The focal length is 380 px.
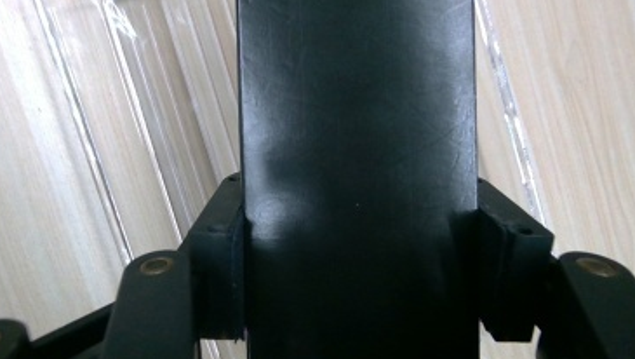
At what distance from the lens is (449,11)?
0.260 ft

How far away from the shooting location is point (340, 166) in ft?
0.26

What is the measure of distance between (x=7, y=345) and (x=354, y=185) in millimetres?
61

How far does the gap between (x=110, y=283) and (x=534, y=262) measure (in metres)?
0.20

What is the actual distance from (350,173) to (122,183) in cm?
15.9

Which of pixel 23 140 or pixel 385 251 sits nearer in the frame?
pixel 385 251

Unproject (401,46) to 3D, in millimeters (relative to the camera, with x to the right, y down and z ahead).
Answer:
(18, -28, 79)

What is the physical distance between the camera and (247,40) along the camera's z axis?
0.08 metres

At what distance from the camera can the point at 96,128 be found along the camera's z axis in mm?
194

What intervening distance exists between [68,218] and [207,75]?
10.2 centimetres

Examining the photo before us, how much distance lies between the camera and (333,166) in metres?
0.08

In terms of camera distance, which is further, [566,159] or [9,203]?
[566,159]

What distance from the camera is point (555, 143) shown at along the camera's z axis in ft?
0.80

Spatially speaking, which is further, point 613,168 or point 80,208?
point 613,168

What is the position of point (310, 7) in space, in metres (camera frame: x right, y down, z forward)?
(-0.001, -0.036, 0.079)

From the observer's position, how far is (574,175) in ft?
0.81

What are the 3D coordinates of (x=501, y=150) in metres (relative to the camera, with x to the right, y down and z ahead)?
(0.116, -0.018, 0.236)

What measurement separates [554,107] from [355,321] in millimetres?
231

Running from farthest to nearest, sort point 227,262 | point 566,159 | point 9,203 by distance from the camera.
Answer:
point 566,159 → point 9,203 → point 227,262

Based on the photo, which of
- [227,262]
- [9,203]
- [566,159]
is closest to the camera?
[227,262]

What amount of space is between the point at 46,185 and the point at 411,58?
194 millimetres

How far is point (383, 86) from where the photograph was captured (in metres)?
0.08

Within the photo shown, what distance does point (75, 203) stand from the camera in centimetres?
19.2
